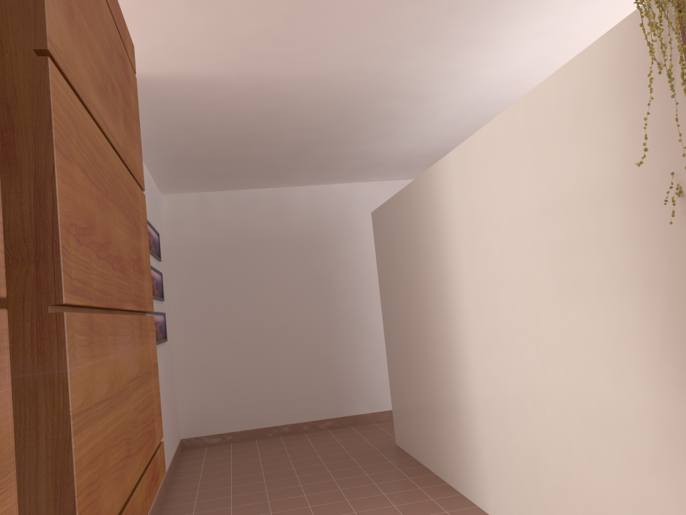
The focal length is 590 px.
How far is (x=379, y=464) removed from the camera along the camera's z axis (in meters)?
4.47

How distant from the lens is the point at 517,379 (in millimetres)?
2767

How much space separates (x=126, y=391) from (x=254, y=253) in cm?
494

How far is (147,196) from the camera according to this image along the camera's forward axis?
15.7 feet

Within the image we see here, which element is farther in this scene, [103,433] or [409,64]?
[409,64]

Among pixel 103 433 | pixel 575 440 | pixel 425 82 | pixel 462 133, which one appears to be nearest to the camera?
pixel 103 433

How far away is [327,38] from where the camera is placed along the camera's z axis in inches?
114

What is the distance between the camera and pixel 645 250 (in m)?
1.85

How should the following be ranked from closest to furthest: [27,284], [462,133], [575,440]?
[27,284] < [575,440] < [462,133]

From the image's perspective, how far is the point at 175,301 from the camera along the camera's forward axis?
230 inches

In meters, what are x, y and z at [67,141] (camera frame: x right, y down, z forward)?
(-0.39, -0.16, 0.85)

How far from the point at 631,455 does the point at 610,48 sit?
135cm

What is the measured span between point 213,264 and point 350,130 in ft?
7.50

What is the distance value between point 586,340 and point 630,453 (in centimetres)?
41

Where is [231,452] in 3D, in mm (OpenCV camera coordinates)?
(-1012, 1766, 5391)

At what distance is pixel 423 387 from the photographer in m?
4.18

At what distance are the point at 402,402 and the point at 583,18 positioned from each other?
3.02 m

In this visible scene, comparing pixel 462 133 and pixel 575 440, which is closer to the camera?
pixel 575 440

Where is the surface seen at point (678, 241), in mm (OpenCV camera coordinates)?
(967, -47, 1711)

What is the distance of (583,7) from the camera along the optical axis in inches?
112

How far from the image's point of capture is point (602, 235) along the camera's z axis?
6.74ft

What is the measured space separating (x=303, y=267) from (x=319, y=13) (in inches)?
146

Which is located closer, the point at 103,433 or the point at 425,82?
the point at 103,433
